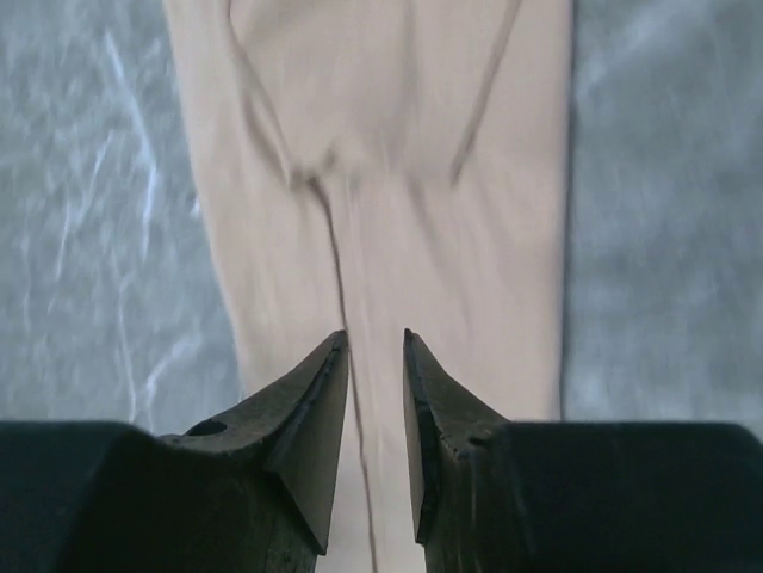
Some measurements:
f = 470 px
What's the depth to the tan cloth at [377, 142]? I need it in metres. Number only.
0.249
